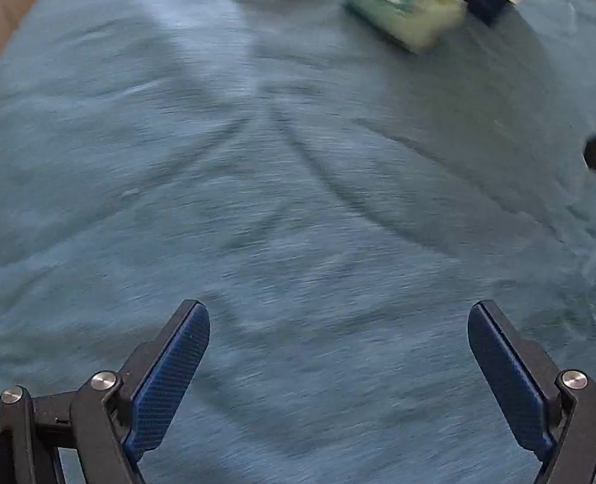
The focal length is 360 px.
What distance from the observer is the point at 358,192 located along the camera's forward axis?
0.17 meters

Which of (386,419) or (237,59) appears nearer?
(386,419)

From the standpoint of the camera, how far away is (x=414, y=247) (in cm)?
16.3

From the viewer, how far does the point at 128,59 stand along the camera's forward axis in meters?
0.19

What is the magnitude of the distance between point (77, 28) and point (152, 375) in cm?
25.2

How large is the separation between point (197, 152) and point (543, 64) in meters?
0.28

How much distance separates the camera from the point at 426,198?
0.17m

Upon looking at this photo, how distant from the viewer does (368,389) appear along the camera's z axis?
14.0cm

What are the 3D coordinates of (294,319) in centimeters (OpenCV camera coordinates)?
(-0.2, 3.2, 14.8)

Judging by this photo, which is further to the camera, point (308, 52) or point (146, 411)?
point (308, 52)

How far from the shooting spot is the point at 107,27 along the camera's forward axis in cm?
19.7

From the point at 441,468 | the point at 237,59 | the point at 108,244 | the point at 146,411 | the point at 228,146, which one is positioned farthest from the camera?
the point at 237,59

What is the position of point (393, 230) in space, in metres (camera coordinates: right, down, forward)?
(0.044, -0.005, 0.165)

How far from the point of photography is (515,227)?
171 mm

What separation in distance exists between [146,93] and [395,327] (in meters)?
0.18

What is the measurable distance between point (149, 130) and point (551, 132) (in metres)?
0.26

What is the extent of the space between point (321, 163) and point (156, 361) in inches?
4.82

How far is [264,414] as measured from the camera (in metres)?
0.13

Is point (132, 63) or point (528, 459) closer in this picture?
point (528, 459)

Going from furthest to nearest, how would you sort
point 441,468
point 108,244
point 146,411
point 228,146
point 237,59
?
point 237,59, point 228,146, point 108,244, point 441,468, point 146,411

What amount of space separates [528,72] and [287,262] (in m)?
0.24

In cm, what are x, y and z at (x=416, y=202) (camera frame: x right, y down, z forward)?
(5.8, -1.9, 17.1)

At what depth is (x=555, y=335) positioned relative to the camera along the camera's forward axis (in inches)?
5.93
